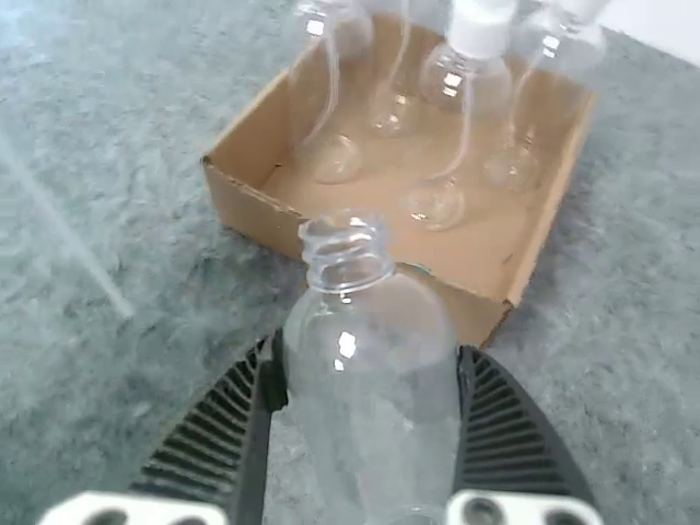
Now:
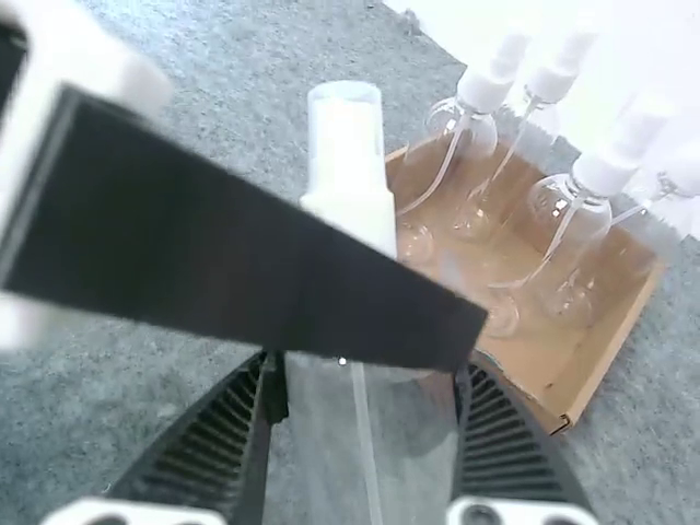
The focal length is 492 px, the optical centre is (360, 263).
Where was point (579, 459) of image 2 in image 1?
[548, 322]
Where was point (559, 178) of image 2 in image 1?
[444, 52]
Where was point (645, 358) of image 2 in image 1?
[603, 196]
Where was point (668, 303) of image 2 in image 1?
[618, 128]
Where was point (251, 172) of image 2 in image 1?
[149, 143]
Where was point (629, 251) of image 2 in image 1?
[555, 91]
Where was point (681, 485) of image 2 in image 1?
[656, 312]
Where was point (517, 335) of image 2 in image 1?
[467, 218]
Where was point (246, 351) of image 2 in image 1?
[200, 328]
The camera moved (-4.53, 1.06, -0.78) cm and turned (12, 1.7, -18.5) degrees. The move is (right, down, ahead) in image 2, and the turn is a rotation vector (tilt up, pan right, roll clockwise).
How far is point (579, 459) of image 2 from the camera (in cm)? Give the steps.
In image 1: (548, 322)
Lens distortion: small
Corrected for the turn = (548, 322) rotated by (-12, -1.7, 18.5) degrees = (496, 487)
Disparity in x = 496 - 579 = -83 px
Pixels from centre = 496 - 360 = 136 px
Depth = (focal length * move right - pixels from centre * move ahead) / disparity = (492 * (-4.53) - 136 * (-0.78)) / (-83) = (-2228.76 - (-106.08)) / (-83) = -2122.68 / (-83) = 25.6 cm
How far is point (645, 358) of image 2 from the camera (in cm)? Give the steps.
In image 1: (603, 196)
Lens distortion: small
Corrected for the turn = (603, 196) rotated by (-12, -1.7, 18.5) degrees = (580, 376)
Disparity in x = 580 - 645 = -65 px
Pixels from centre = 580 - 360 = 220 px
Depth = (focal length * move right - pixels from centre * move ahead) / disparity = (492 * (-4.53) - 220 * (-0.78)) / (-65) = (-2228.76 - (-171.6)) / (-65) = -2057.16 / (-65) = 31.6 cm
